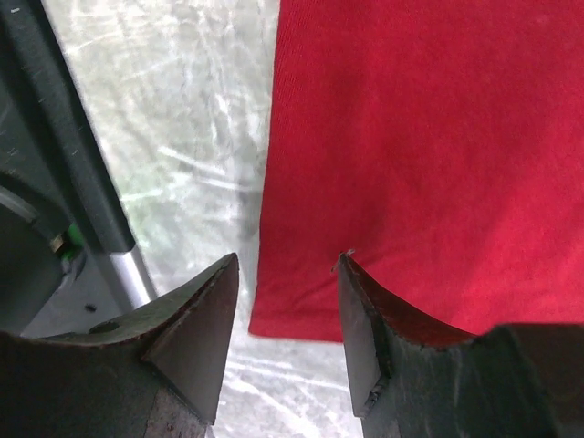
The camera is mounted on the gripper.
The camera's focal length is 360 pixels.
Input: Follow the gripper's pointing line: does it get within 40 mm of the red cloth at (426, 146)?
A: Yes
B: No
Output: B
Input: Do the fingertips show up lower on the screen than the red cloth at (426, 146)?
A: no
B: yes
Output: B
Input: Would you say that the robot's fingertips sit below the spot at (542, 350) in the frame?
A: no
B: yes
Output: A
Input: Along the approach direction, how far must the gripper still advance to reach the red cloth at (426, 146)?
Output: 11 mm.
